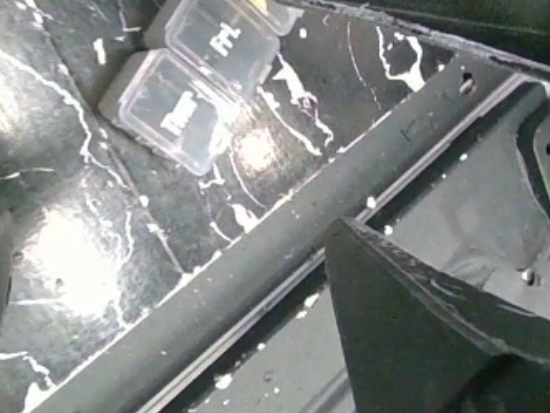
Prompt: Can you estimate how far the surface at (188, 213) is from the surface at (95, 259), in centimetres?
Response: 3.9cm

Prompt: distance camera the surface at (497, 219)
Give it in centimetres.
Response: 34.1cm

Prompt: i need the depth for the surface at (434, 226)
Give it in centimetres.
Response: 31.7cm

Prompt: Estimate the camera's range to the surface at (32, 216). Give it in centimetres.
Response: 20.4cm

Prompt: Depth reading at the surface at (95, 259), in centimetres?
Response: 22.0cm

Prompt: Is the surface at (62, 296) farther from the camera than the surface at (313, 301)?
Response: nope

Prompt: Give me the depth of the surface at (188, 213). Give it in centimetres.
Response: 23.9cm

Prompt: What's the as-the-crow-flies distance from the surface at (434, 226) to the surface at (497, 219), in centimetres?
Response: 4.3cm

